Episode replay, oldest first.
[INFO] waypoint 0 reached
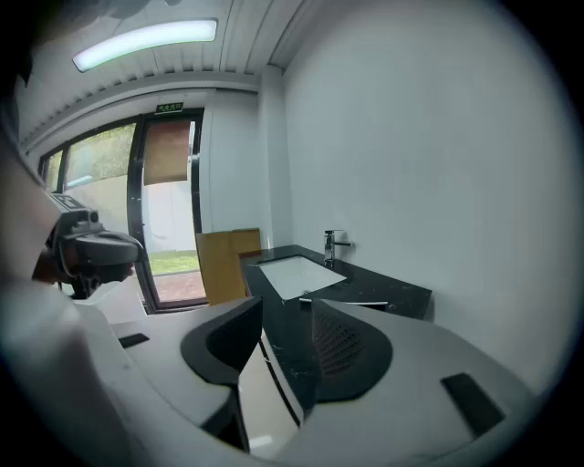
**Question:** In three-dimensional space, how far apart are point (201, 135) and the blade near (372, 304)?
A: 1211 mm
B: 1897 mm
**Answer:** B

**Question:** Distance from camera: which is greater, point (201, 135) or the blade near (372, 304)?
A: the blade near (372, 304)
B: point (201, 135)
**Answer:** B

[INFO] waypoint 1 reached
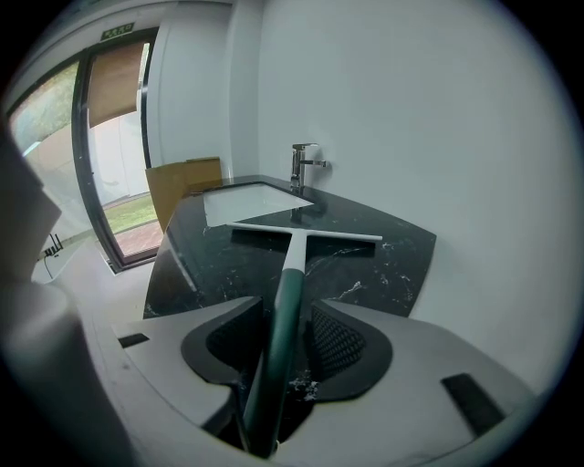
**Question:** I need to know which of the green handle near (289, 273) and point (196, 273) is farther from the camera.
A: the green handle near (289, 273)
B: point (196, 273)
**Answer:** B

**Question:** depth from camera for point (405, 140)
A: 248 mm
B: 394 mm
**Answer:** A

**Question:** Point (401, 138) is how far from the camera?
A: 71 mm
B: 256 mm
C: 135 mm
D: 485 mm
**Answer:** B

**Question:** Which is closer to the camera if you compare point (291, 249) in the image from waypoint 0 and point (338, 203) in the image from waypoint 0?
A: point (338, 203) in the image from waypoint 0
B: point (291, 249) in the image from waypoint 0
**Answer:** A

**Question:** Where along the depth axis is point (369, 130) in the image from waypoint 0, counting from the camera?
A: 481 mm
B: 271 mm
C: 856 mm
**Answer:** A

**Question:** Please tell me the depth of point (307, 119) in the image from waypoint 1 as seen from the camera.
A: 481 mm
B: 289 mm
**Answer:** A

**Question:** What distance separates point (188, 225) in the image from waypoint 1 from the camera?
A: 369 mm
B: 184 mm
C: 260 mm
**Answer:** C

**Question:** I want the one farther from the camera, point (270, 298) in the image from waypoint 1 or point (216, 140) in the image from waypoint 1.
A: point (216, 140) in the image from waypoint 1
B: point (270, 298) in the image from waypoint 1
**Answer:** A

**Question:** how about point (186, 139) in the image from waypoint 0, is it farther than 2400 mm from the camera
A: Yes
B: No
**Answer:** B

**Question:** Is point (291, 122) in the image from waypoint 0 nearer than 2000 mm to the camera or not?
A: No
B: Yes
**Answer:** B

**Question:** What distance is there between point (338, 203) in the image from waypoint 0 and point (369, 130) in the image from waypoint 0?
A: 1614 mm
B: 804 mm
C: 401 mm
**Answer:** C

